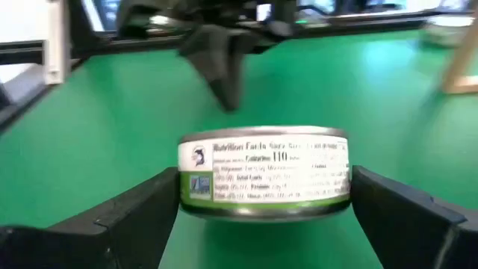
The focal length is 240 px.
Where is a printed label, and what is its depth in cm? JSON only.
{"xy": [266, 173], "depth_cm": 8.5}
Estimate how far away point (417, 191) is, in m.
0.078
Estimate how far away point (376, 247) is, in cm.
8.7
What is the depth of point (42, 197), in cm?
17.7
